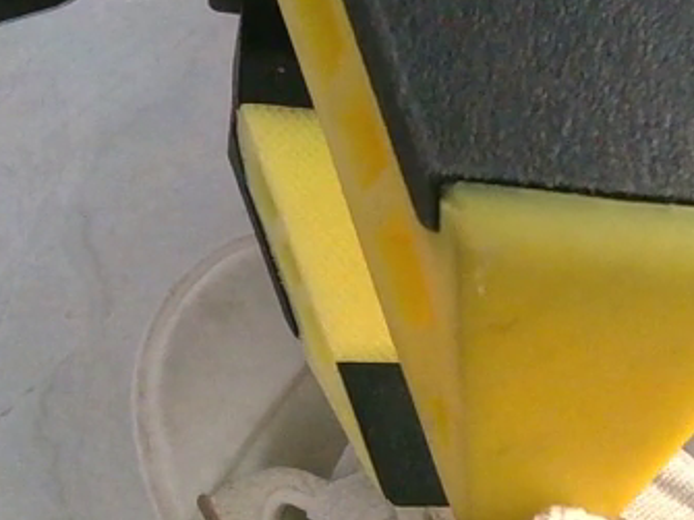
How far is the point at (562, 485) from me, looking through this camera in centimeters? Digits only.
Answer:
7.2
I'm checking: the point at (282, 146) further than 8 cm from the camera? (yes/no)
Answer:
yes
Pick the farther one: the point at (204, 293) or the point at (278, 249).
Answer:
point at (204, 293)
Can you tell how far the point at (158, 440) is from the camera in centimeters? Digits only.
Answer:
17.7
